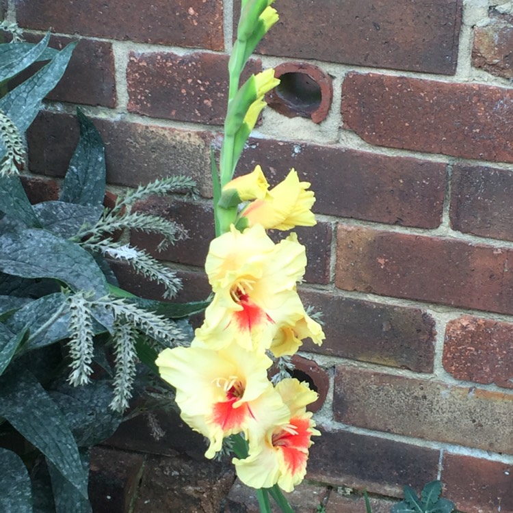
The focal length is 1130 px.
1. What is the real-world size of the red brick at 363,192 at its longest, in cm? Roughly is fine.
21 cm.
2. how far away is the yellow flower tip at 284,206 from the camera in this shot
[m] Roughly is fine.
0.92 m.
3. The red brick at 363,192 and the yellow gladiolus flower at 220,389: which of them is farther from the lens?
The red brick.
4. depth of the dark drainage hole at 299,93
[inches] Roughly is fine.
47 in.
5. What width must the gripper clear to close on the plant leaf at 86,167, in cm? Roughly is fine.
4 cm.
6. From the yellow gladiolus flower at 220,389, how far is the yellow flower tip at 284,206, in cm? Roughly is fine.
16 cm.
